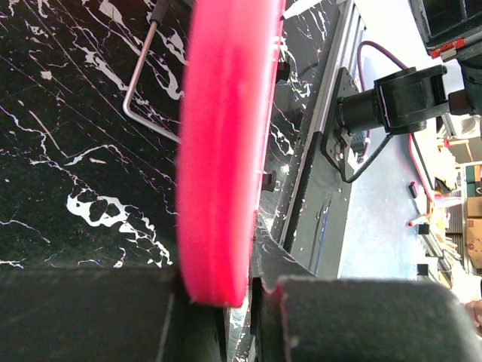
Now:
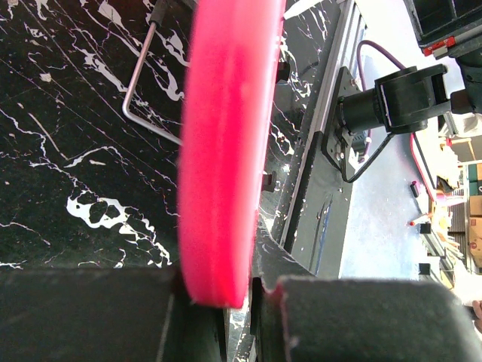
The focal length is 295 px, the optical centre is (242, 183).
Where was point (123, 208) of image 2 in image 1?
[124, 207]
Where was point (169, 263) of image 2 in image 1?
[169, 262]
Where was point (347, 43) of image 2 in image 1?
[346, 44]
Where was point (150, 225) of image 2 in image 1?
[150, 223]
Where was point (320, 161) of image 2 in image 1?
[319, 161]
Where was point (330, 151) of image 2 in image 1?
[329, 152]
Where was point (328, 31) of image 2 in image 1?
[328, 32]
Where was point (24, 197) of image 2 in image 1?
[24, 195]
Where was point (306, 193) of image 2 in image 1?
[306, 193]
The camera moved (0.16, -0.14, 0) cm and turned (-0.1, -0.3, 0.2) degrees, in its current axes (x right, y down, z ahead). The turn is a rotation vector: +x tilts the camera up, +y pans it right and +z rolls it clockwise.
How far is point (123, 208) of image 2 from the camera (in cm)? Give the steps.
Same point in image 1: (124, 207)
Lens distortion: small
Corrected for the turn = (124, 207) rotated by (0.1, 0.3, -0.2) degrees = (126, 207)
Shift in x = 126 - 123 = 3 px, too small to triangulate
Depth ≈ 22.4 cm
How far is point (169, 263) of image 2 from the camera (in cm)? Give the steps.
Same point in image 1: (169, 262)
Lens distortion: small
Corrected for the turn = (169, 262) rotated by (0.1, 0.3, -0.2) degrees = (171, 262)
Shift in x = 171 - 169 = 2 px, too small to triangulate
Depth ≈ 24.5 cm
